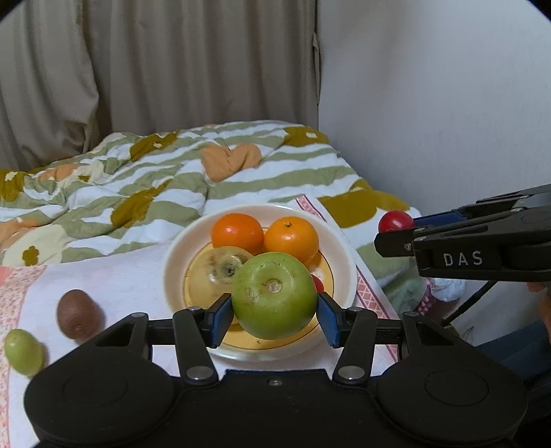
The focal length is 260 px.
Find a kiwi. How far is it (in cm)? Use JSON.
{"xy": [79, 315], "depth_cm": 19.9}
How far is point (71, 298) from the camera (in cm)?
20.6
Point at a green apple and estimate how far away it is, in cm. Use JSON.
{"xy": [274, 296], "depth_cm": 13.0}
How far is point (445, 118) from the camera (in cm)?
53.8
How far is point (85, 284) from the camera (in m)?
0.263
